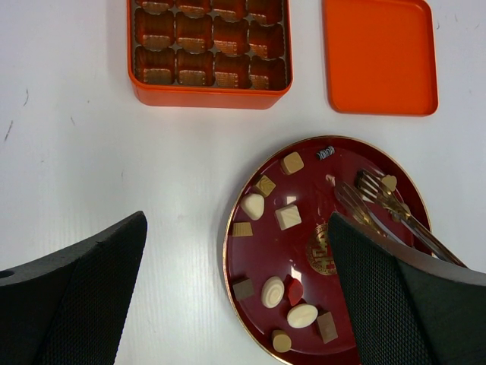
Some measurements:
> With y growing downward, would a filter keeping objects whose y is greater than the y of the gold emblem keep the orange lid?
No.
> If you pull the orange box at (156,74) toward the centre of the photo, on which side of it are you, right or left?
Right.
> With 12 o'clock as straight ahead, which is closer to the direction of the orange lid for a viewer in front of the camera looking back at it: 9 o'clock or 3 o'clock?
9 o'clock.
